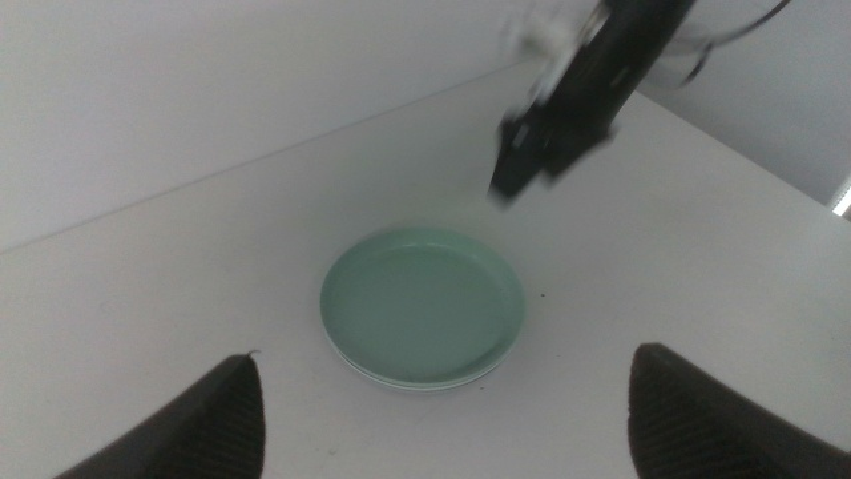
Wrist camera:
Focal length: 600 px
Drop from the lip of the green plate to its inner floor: 13 millimeters
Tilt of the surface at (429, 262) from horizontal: 2 deg
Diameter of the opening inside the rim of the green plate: 174 millimeters
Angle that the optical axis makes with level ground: 46 deg
